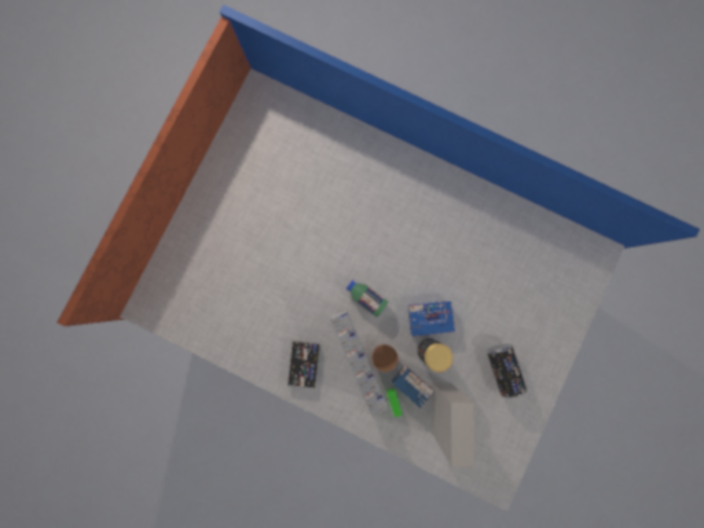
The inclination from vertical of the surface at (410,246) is 90 degrees.
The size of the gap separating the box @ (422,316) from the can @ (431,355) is 0.013 meters.
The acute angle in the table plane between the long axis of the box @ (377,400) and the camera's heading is 23 degrees.
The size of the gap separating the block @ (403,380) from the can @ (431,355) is 0.036 meters.
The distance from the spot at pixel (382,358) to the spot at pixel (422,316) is 0.151 meters.
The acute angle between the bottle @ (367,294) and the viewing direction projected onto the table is 53 degrees.
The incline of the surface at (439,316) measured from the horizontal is 0 degrees.
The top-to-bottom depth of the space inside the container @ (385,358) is 0.040 meters.
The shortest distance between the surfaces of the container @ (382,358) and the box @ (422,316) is 0.055 meters.
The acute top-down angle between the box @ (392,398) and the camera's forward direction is 17 degrees.
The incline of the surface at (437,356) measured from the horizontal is 0 degrees.
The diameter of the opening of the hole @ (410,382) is 0.027 meters.
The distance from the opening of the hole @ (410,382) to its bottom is 0.004 meters.
